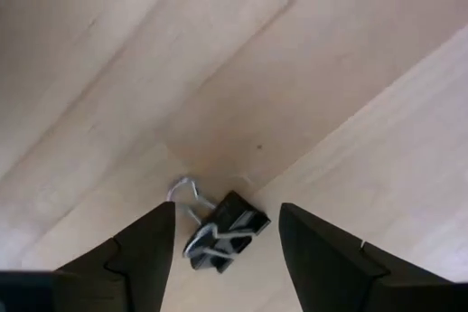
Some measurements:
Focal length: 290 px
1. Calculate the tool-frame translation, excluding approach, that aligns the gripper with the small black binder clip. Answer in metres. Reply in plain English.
Before approaching the small black binder clip, the arm must first move 0.004 metres right and 0.006 metres down.
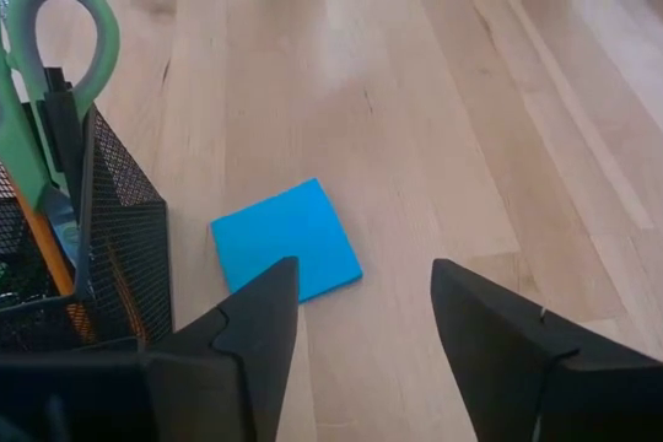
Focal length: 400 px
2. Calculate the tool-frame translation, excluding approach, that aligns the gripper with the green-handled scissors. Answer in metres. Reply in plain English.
Before approaching the green-handled scissors, the arm must first move 0.148 metres left and 0.032 metres up.
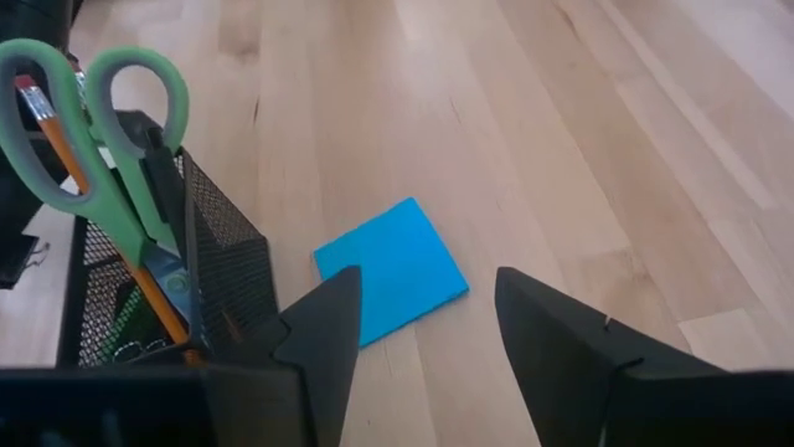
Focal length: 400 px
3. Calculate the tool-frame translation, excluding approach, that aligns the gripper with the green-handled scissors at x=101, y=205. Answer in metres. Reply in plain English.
Before approaching the green-handled scissors at x=101, y=205, the arm must first move 0.146 metres left and 0.000 metres up.
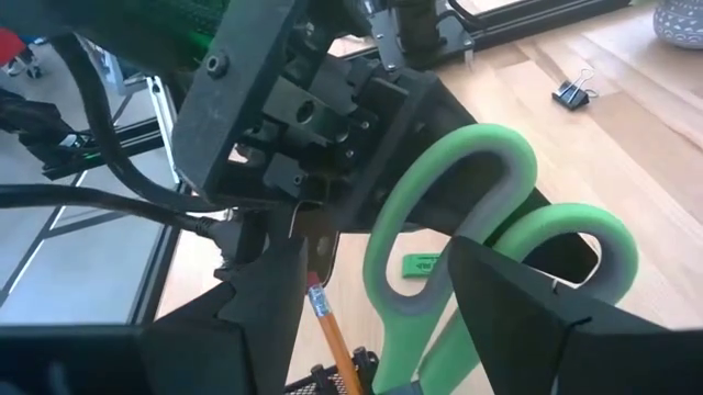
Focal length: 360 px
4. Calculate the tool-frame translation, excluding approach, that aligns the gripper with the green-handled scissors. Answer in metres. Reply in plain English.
Before approaching the green-handled scissors, the arm must first move 0.009 metres right and 0.023 metres down.
